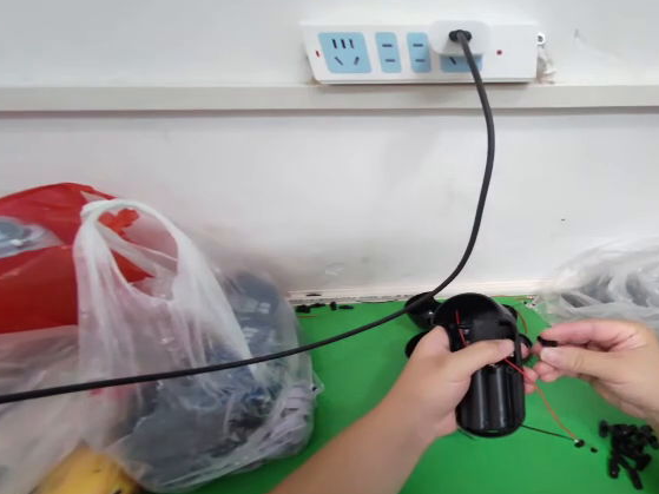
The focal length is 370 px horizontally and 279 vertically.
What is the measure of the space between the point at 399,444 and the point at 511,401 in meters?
0.086

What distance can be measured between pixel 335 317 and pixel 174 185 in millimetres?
263

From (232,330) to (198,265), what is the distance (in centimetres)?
7.1

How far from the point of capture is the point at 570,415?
287mm

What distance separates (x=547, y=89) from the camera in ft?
1.011

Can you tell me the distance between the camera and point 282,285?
61.4cm

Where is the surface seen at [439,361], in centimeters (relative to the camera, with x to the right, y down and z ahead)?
(7.3, 11.0, 25.9)

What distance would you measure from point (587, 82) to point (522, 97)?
64mm

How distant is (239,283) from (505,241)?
0.312 metres

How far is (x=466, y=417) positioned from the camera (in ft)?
0.849

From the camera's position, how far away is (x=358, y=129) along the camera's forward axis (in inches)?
15.73

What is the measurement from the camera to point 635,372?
0.627ft

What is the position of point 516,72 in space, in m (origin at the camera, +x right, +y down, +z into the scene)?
(0.148, -0.195, 0.290)

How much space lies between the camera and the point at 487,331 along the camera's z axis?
0.286 metres

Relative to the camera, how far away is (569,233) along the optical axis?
16.19 inches

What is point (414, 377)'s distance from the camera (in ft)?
0.873

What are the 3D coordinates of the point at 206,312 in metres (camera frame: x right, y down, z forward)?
(-0.082, 0.068, 0.347)
